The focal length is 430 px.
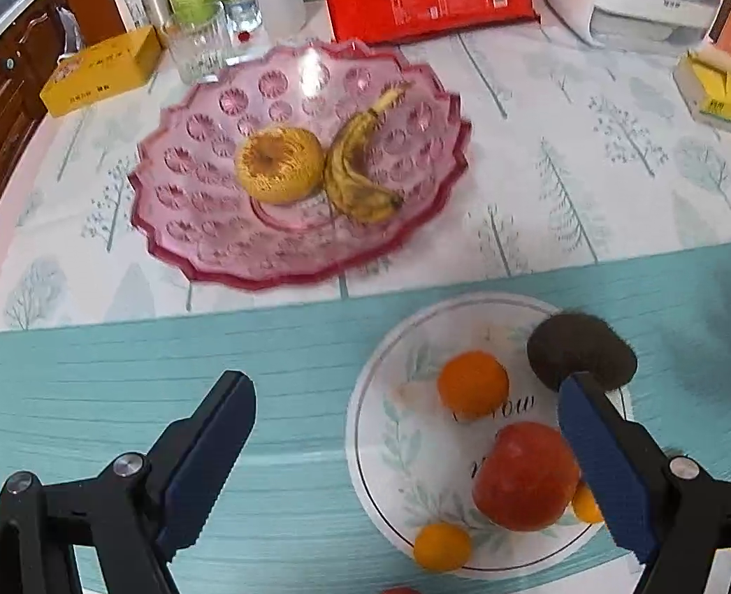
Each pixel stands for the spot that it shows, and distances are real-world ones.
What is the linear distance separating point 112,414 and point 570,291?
378mm

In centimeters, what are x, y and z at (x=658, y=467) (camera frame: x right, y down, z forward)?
(5.8, 3.7, 6.8)

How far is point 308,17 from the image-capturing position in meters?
0.53

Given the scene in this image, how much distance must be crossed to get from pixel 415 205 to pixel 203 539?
0.28 meters

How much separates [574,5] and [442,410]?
543 mm

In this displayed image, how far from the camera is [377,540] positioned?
0.810 feet

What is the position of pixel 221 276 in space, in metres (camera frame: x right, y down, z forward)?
(-0.091, -0.012, 0.260)

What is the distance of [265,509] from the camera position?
260mm

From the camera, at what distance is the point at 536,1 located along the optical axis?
1.731ft

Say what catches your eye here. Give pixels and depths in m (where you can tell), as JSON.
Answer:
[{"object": "round bench", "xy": [614, 153], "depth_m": 0.373}, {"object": "scalloped pink glass dish", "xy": [195, 209]}, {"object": "spotted brown banana", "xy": [344, 168], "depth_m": 0.329}, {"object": "glass tumbler", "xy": [198, 45]}, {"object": "big red tomato-like fruit", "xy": [527, 478], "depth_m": 0.204}, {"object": "yellow round pear-like fruit", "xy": [280, 165], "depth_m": 0.311}]

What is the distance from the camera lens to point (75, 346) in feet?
1.05

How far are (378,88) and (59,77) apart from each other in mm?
501

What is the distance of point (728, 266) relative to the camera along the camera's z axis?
305 millimetres

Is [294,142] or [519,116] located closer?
[294,142]

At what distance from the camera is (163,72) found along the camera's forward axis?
496mm

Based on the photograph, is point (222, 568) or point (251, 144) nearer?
point (222, 568)

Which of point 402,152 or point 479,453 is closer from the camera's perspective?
point 479,453

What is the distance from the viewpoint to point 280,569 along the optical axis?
0.789ft
